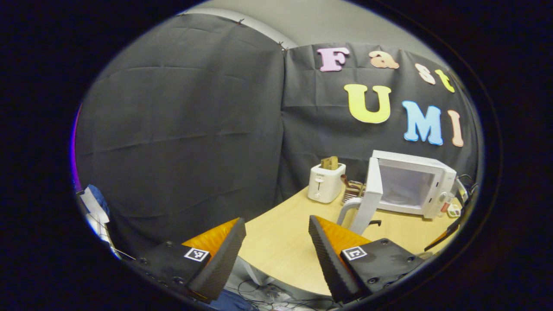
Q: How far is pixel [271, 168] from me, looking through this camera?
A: 1.021m
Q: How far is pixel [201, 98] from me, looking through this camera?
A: 0.558m
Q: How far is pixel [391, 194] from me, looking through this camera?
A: 0.443m
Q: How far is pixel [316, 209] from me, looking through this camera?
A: 0.561m
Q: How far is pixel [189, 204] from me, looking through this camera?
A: 0.570m
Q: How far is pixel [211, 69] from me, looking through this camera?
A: 0.539m
